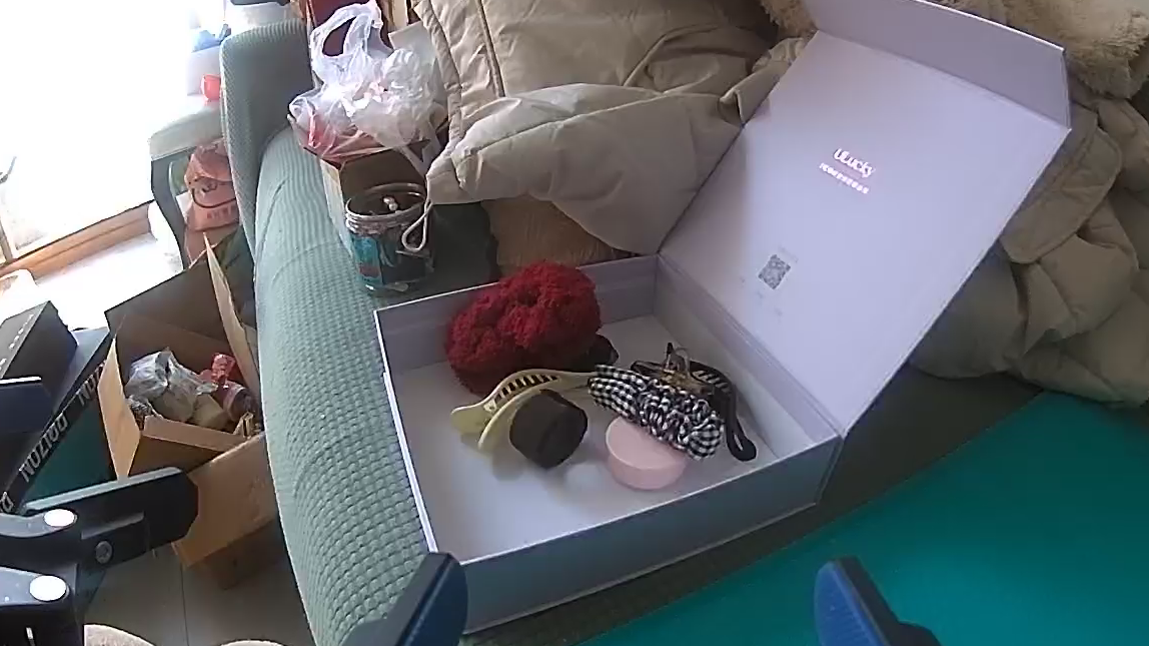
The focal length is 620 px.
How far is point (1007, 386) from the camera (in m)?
0.480
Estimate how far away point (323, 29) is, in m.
0.389
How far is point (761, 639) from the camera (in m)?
0.298
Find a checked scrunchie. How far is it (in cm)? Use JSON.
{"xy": [670, 401], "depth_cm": 36.7}
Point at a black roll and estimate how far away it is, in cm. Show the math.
Position in the image: (548, 432)
Edge pixels: (527, 459), (566, 400)
Apparent size = sqrt((566 - 527)^2 + (459 - 400)^2) = 71 px
Real size: about 4.3 cm
Distance = focal length * real size / apparent size = 620 * 4.3 / 71 = 37.5 cm
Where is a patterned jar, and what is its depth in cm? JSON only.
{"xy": [383, 235], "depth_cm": 48.6}
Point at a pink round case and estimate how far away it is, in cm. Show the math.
Position in the image: (645, 457)
Edge pixels: (603, 438), (675, 483)
Apparent size = sqrt((675 - 603)^2 + (483 - 438)^2) = 85 px
Real size: about 5.1 cm
Distance = focal length * real size / apparent size = 620 * 5.1 / 85 = 37.2 cm
